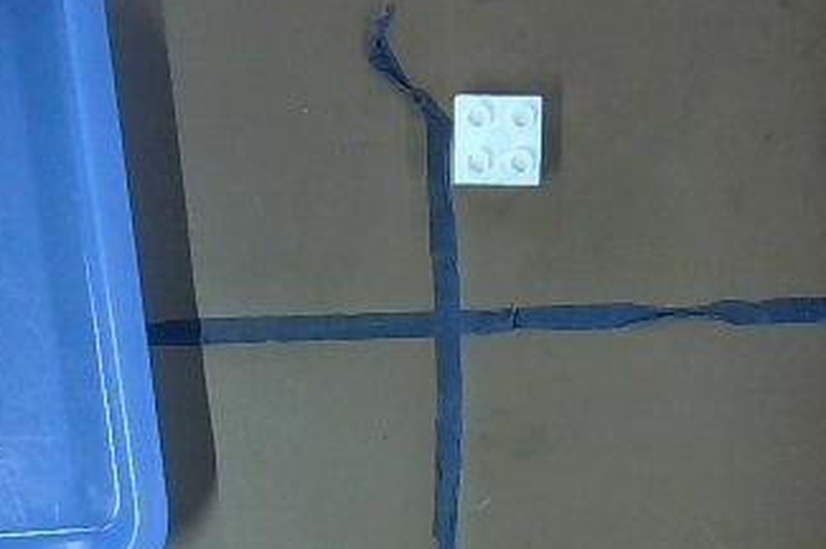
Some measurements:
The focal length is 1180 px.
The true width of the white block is 0.032 m.
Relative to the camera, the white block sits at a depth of 0.429 m.
